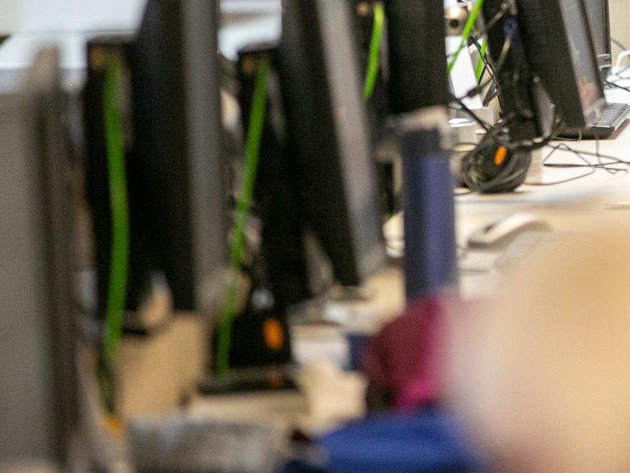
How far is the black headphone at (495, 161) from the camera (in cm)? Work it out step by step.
Opposite edges: (460, 161), (531, 161)
True span across the line of sight: about 10.8 cm
Apparent span = 531 - 460 = 71 px
Focal length: about 4720 px
Depth = focal length * true span / apparent span = 4720 * 10.8 / 71 = 718.0 cm
